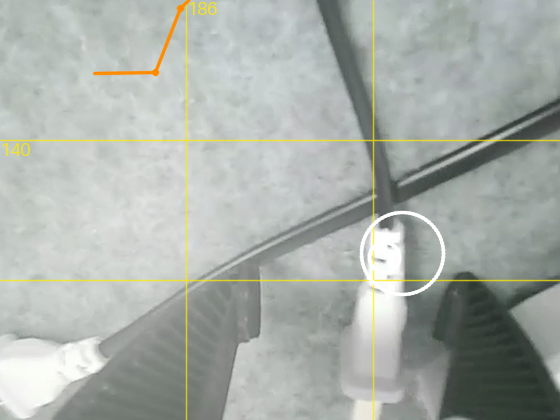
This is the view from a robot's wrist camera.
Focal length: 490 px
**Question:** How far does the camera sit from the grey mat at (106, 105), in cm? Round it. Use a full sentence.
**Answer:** The photo places the grey mat at (106, 105) at a depth of 11 centimeters.

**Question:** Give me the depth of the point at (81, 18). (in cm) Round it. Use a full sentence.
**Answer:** From the lens, the point at (81, 18) is about 10 centimeters away.

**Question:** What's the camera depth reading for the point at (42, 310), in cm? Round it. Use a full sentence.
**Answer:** In this image, the depth of the point at (42, 310) is roughly 14 centimeters.

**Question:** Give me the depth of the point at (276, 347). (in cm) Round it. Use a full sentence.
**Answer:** The distance from the camera to the point at (276, 347) is 14 centimeters.

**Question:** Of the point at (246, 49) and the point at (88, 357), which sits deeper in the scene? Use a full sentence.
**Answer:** Of the point at (246, 49) and the point at (88, 357), the more distant from the viewpoint is the point at (88, 357).

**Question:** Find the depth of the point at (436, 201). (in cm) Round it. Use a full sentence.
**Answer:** The estimated depth of the point at (436, 201) from the camera is 11 centimeters.

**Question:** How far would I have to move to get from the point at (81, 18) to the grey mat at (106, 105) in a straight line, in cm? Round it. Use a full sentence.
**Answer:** The straight-line distance between the point at (81, 18) and the grey mat at (106, 105) is 2 centimeters.

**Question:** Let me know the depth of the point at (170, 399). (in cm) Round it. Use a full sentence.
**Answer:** In this image, the depth of the point at (170, 399) is roughly 9 centimeters.

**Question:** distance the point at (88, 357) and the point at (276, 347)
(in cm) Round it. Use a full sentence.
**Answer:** The segment joining the point at (88, 357) and the point at (276, 347) has a length of 5 centimeters.

